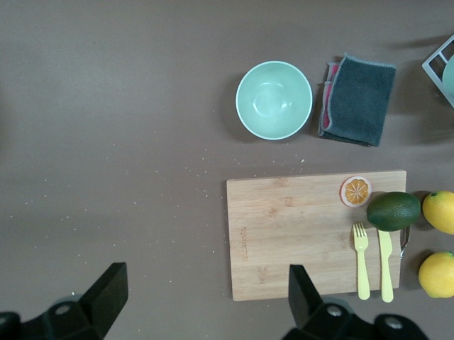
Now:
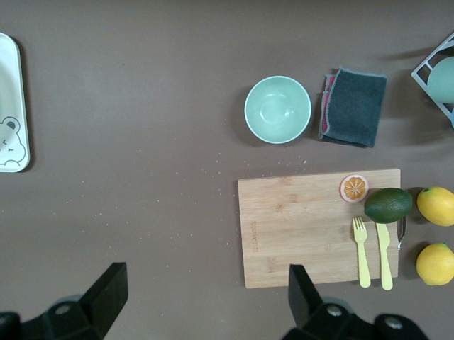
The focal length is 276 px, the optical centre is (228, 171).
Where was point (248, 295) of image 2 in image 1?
[236, 308]
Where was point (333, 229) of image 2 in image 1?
[331, 237]
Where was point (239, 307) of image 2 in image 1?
[225, 321]
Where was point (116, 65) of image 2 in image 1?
[86, 43]
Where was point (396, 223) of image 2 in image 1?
[400, 230]
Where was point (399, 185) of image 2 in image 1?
[404, 189]
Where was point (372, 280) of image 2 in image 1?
[372, 291]
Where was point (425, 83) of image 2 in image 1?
[439, 76]
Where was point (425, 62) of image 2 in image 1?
[439, 52]
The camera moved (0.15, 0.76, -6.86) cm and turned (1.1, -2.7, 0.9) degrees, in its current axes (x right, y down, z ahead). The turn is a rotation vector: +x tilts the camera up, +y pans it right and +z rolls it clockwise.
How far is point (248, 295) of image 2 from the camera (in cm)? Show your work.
Match in image 1: (236, 308)
Lens distortion: small
Corrected for the turn = (236, 308) rotated by (-1.1, 2.7, -0.9) degrees = (251, 315)
Parallax in y = 315 - 295 = 20 px
Pixels from centre = 315 - 171 = 144 px
Depth = (focal length · move down - pixels from centre · move ahead) / parallax = (276 · 0.76 - 144 · (-6.86)) / 20 = (209.76 - (-987.84)) / 20 = 1197.6 / 20 = 59.9 cm
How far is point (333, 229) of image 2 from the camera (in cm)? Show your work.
Match in image 1: (331, 237)
Lens distortion: small
Corrected for the turn = (331, 237) rotated by (-1.1, 2.7, -0.9) degrees = (348, 242)
Parallax in x = 348 - 333 = 15 px
Pixels from centre = 348 - 228 = 120 px
Depth = (focal length · move right - pixels from centre · move ahead) / parallax = (276 · 0.15 - 120 · (-6.86)) / 15 = (41.4 - (-823.2)) / 15 = 864.6 / 15 = 57.6 cm
